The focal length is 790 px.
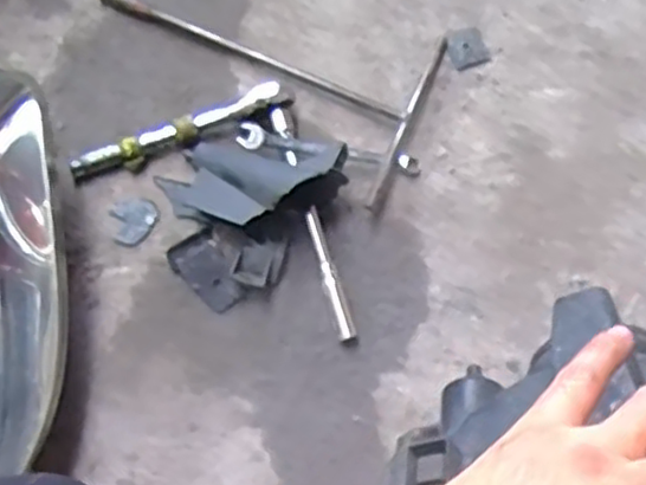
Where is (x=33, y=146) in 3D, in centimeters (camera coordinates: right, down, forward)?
(-20.4, -6.8, 56.2)

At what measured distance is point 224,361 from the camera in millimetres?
628

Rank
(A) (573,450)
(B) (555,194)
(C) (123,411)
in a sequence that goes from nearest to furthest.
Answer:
(A) (573,450), (C) (123,411), (B) (555,194)

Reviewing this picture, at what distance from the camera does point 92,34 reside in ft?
2.282

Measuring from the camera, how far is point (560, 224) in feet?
2.209

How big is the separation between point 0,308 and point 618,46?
574 mm

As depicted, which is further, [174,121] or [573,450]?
[174,121]

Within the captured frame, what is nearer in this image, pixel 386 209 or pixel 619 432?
pixel 619 432

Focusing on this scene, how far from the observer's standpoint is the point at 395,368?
635 mm

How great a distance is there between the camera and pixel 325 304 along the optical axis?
2.087ft

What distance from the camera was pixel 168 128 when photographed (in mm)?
660

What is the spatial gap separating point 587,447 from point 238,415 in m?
0.394

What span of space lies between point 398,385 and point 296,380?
8.2 centimetres

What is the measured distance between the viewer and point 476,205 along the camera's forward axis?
26.51 inches

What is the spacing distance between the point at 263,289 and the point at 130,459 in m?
0.165

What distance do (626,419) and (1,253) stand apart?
0.458 meters

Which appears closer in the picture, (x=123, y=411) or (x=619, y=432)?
(x=619, y=432)

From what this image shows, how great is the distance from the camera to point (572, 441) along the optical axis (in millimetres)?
265

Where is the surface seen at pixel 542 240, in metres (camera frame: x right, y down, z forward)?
(0.186, -0.001, 0.667)

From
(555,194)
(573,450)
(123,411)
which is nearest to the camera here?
(573,450)

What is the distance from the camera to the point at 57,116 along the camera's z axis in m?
0.669

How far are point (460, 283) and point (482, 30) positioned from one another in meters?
0.239

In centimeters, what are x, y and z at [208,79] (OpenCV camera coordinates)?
(-9.9, -14.1, 69.0)
